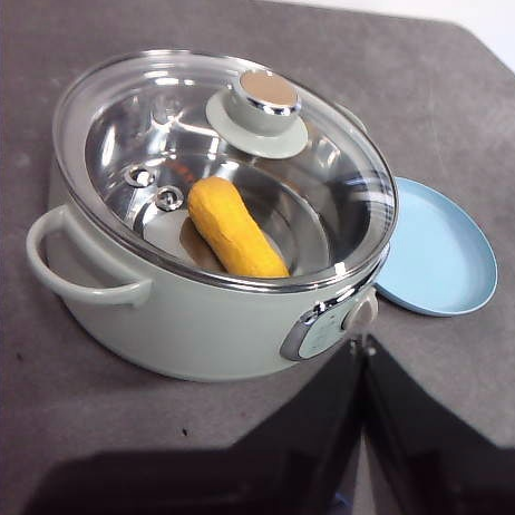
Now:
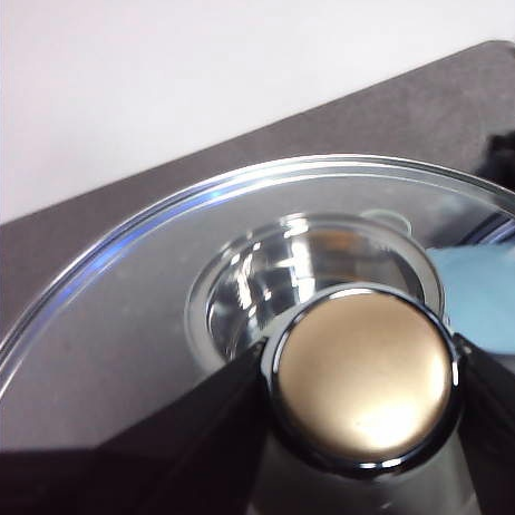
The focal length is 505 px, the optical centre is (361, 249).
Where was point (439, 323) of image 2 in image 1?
moved
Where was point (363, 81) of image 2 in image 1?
out of view
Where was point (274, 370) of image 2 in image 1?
moved
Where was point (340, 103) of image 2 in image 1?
[294, 8]
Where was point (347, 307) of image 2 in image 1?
moved
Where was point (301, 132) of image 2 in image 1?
[244, 15]
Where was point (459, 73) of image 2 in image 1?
[420, 37]
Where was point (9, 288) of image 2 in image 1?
out of view
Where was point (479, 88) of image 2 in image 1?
[436, 59]
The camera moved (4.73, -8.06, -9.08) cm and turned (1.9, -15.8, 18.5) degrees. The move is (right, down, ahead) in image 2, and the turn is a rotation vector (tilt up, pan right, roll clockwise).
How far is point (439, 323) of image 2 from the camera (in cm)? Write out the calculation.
Same point in image 1: it moved, so can't triangulate
Depth ~ 11.0 cm
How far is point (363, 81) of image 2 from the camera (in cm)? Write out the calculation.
Same point in image 1: out of view, so can't triangulate
Depth ~ 104.6 cm
